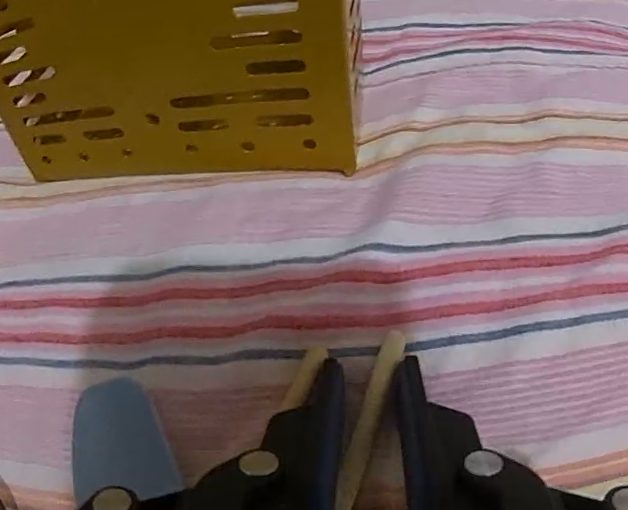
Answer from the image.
In this photo, of point (x=213, y=122) and the yellow slotted utensil holder seen at (x=162, y=20), the one closer to the camera is the yellow slotted utensil holder seen at (x=162, y=20).
Between the slanting chopstick seen at (x=385, y=367) and point (x=256, y=180), the one more in the foreground is the slanting chopstick seen at (x=385, y=367).
Point (x=203, y=399) appears at a camera distance of 4.9 inches.
Point (x=571, y=496) and the yellow slotted utensil holder seen at (x=162, y=20) sit about 6.5 inches from each other.
Between point (x=127, y=332) and point (x=571, y=496), the more distant from the lens is point (x=127, y=332).
